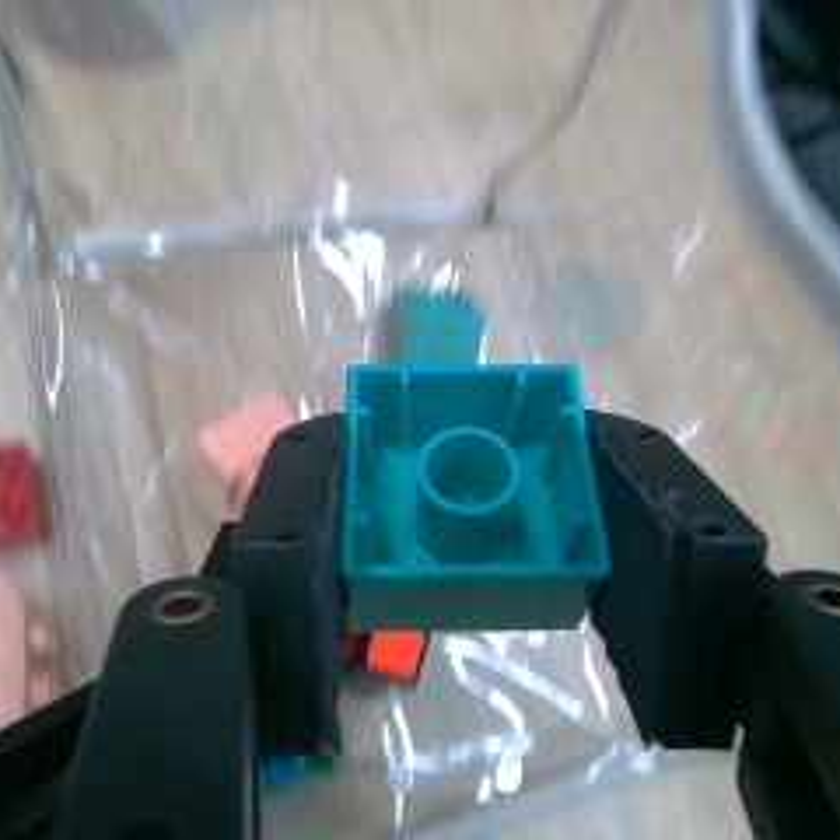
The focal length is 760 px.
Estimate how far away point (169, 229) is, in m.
0.31
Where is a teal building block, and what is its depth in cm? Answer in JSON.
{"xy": [435, 323], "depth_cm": 29.6}
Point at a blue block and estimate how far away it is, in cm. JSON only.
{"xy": [470, 533], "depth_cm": 9.0}
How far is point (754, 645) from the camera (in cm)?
7.0
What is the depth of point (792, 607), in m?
0.07
